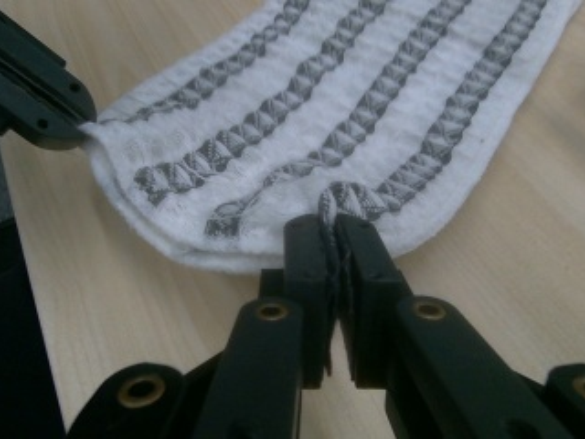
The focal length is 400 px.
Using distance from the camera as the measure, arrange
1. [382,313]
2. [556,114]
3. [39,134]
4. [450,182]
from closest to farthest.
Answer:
[382,313] → [39,134] → [450,182] → [556,114]

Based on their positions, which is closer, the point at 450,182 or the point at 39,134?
the point at 39,134

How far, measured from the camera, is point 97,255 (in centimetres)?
15.3

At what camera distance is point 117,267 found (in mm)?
150

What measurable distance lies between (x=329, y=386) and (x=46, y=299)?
10.8 cm

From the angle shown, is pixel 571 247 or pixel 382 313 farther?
pixel 571 247

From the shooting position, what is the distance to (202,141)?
0.167m

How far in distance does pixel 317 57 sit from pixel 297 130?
4.8cm

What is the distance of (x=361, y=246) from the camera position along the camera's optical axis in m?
0.087

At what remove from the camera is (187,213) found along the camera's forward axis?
0.137 metres

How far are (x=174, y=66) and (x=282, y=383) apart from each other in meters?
0.179

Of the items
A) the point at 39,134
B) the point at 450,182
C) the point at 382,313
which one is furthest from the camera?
the point at 450,182

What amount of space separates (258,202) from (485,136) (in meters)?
0.102

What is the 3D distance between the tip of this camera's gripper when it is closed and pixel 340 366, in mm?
36

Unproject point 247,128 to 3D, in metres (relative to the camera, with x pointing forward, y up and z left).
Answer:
(0.172, 0.039, 0.019)

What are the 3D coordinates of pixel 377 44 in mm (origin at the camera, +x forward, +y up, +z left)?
(199, 87, -42)

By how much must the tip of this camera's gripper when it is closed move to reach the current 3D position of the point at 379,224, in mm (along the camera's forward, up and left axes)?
(21, 5, -22)

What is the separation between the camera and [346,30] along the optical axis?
0.204 meters

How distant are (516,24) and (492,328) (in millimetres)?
164

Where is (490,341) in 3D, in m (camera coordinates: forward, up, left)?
(0.132, -0.040, -0.066)

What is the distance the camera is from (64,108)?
13.7 centimetres

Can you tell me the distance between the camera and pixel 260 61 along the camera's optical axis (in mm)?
194

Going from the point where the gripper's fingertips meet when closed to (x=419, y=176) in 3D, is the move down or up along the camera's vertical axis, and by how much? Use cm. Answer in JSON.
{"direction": "up", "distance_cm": 2.3}

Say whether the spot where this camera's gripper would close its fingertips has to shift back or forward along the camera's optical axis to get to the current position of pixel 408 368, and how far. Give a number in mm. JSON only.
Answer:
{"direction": "back", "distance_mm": 49}

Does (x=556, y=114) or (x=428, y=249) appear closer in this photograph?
(x=428, y=249)

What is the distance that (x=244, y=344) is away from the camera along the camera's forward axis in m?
0.060

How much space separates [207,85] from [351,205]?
3.78 inches
